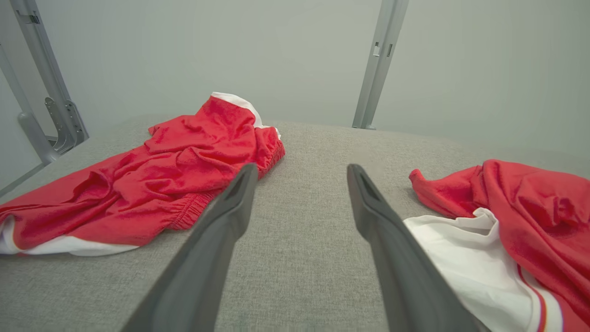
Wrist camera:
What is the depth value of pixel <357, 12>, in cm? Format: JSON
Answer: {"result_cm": 59.6}
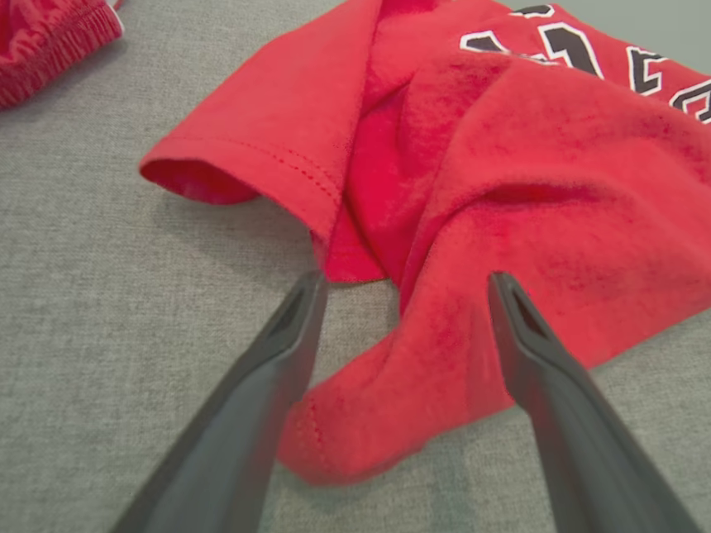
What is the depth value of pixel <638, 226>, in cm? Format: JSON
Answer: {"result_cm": 12.8}
